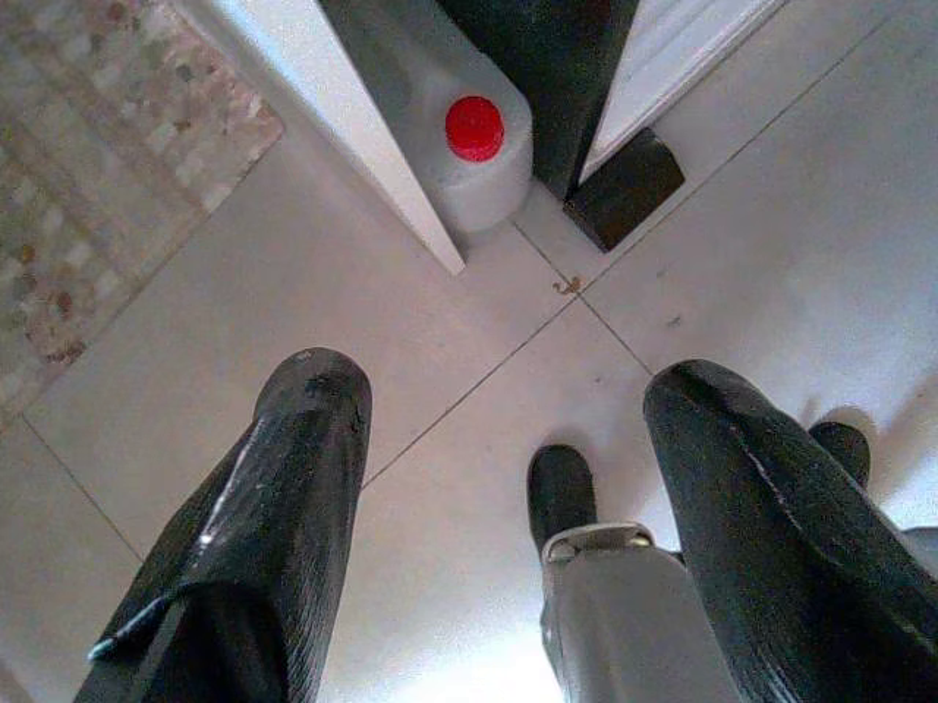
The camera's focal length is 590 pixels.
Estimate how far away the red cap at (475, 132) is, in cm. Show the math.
Physical span ≈ 4.8 cm
Opposite edges: (475, 95), (475, 161)
Span in pixels = 161 − 95 = 66 px
Distance from the camera = focal length × physical span ÷ span in pixels = 590 × 4.8 ÷ 66 = 42.9 cm
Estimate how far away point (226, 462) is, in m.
0.069
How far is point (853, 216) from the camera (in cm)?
62.6
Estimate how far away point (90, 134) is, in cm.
72.1
